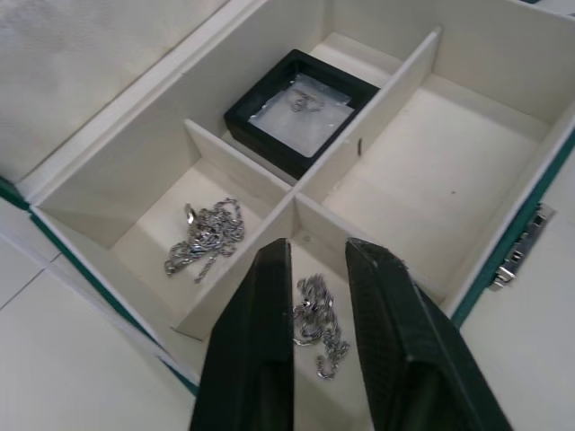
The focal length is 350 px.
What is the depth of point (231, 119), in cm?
20.6
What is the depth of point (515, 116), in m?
0.201
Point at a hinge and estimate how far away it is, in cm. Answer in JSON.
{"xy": [506, 274], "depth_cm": 11.8}
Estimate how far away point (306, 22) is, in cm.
22.5
